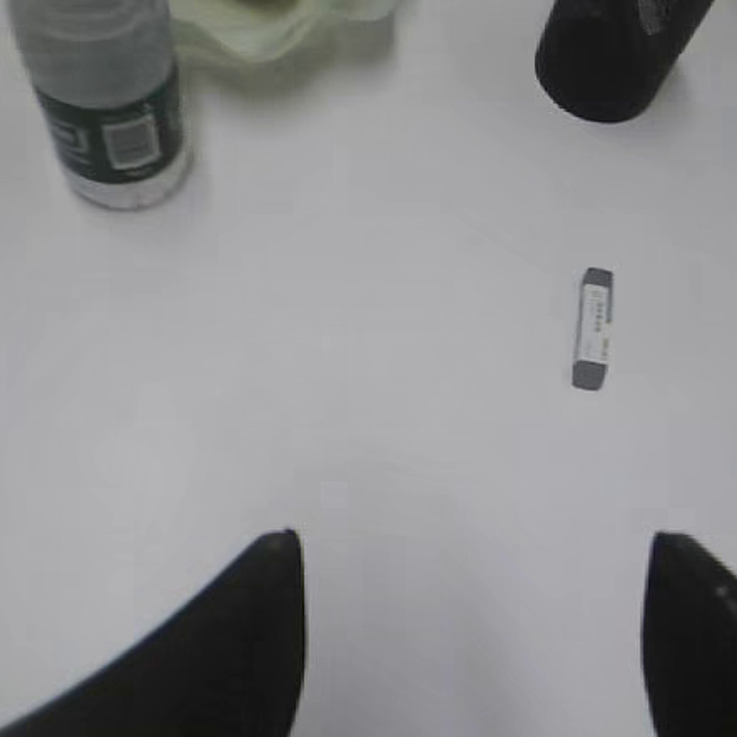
1. To have a horizontal scan of the image reach the bottle seen at (x=104, y=91) before the eraser, should it begin at the right or left edge? Format: JSON
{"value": "left"}
2. Which way in the image would the eraser need to slide to cover the bottle seen at (x=104, y=91), left or right? Format: JSON
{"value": "left"}
3. If objects were handed over in order from the top of the image to the bottom, which of the bottle seen at (x=104, y=91) or the eraser would be handed over first? Format: JSON
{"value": "the bottle"}
